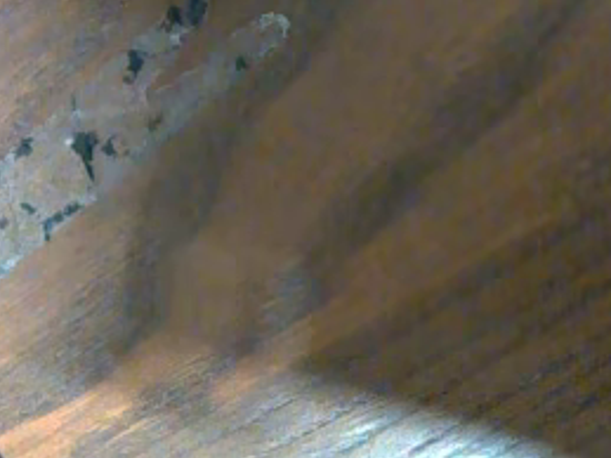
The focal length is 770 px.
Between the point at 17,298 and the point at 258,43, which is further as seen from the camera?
the point at 17,298

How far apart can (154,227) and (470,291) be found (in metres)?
0.050

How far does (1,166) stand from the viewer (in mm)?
131

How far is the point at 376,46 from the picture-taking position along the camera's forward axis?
105 millimetres

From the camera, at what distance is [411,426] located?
10.8 centimetres

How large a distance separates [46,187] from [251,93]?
39 mm

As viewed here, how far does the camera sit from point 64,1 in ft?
0.403

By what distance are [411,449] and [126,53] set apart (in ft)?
0.239

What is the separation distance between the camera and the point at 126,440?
12.7 centimetres

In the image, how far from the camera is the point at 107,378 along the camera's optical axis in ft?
0.418

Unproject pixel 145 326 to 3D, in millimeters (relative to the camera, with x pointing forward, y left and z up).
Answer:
(124, 25, -16)

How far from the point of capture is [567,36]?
9.5 cm

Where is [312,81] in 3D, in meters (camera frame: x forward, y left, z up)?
(0.109, -0.001, 0.021)

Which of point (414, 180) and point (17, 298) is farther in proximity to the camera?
point (17, 298)

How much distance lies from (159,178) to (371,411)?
0.156 feet

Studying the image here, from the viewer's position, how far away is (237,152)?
0.114 m

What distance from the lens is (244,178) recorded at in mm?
114

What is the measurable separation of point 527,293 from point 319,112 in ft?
0.126

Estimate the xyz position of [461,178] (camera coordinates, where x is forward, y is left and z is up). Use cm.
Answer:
(10.2, -2.1, 0.7)
